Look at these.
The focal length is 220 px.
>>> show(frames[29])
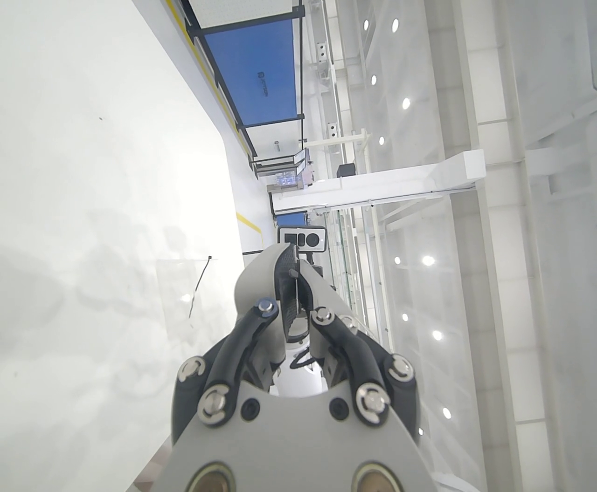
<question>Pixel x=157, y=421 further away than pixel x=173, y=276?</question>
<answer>no</answer>
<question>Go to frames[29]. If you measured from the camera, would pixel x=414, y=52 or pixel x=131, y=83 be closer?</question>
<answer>Pixel x=131, y=83, it seems.</answer>
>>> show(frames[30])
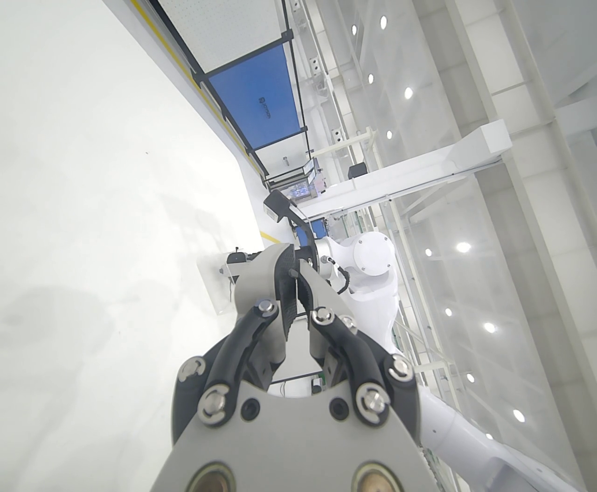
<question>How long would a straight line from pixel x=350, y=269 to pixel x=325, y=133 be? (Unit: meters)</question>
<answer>Approximately 6.20 meters.</answer>
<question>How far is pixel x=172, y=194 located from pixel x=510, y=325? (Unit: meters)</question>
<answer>That's roughly 4.84 meters.</answer>
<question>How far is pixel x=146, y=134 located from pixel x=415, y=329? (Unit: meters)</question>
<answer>6.26 meters or so.</answer>
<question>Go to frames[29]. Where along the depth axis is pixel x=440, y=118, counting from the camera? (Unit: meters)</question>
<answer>Close to 3.42 meters.</answer>
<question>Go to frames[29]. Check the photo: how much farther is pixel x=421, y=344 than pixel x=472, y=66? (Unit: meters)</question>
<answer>The gap is 1.80 meters.</answer>
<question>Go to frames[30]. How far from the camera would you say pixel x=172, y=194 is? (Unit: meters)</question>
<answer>Estimated at 0.31 meters.</answer>
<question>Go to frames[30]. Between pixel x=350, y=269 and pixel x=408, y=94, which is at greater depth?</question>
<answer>Pixel x=408, y=94 is the farther one.</answer>
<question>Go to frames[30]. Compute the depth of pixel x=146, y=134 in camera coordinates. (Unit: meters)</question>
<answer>Somewhere near 0.29 meters.</answer>
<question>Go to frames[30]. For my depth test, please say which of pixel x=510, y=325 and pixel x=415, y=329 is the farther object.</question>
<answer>The farther one is pixel x=415, y=329.</answer>
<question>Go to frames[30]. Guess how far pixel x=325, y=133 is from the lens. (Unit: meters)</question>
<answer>I'd say 5.52 meters.</answer>
